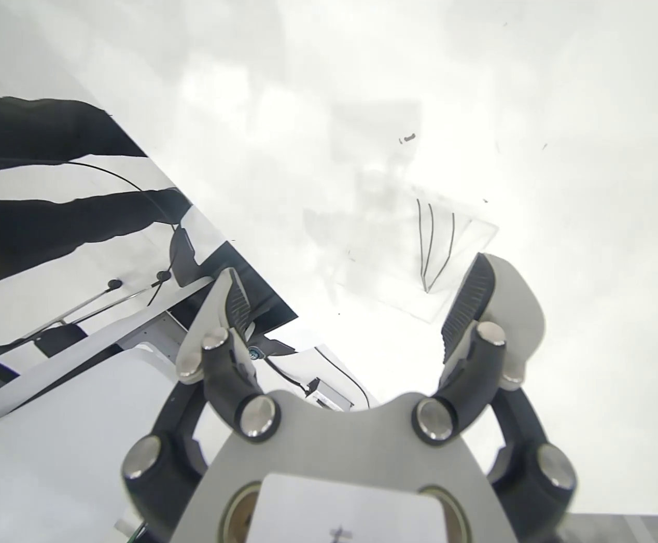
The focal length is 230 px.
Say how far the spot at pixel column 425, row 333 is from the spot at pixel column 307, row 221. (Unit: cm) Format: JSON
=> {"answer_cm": 17.1}
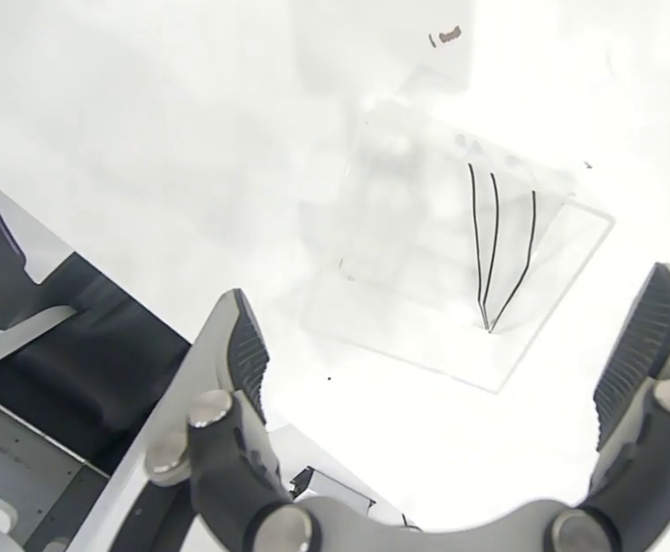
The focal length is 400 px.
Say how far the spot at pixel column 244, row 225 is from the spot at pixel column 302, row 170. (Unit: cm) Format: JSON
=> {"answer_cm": 4.3}
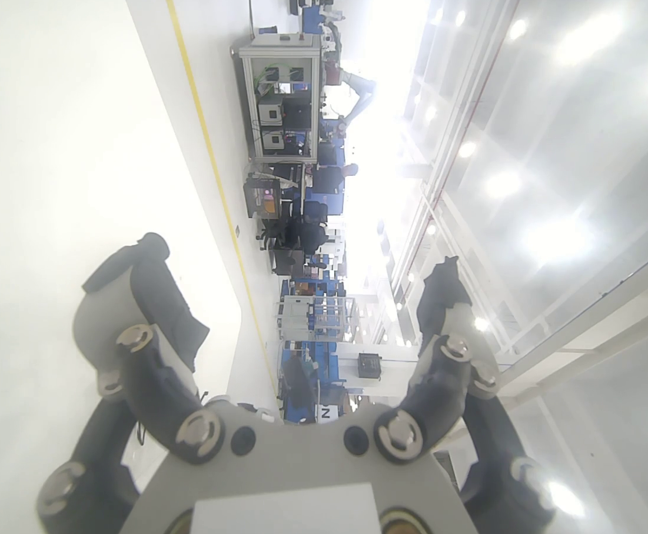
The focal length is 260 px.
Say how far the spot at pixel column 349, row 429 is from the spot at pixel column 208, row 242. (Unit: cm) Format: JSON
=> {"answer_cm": 62.9}
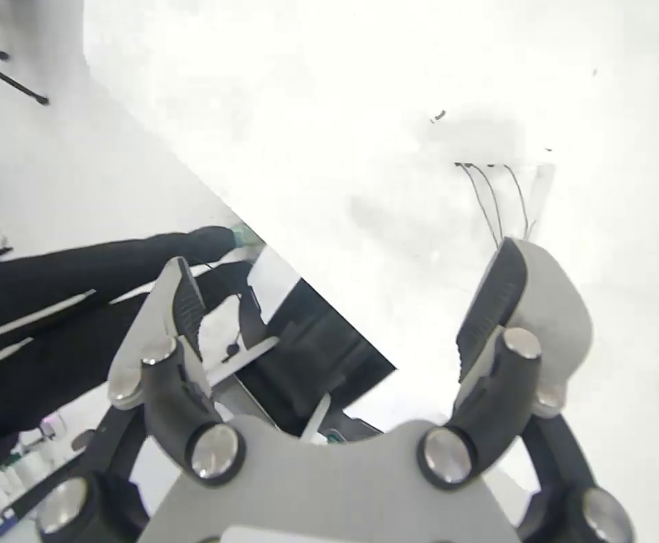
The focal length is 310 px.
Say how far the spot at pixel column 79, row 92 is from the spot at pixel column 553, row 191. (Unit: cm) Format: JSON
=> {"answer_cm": 225.8}
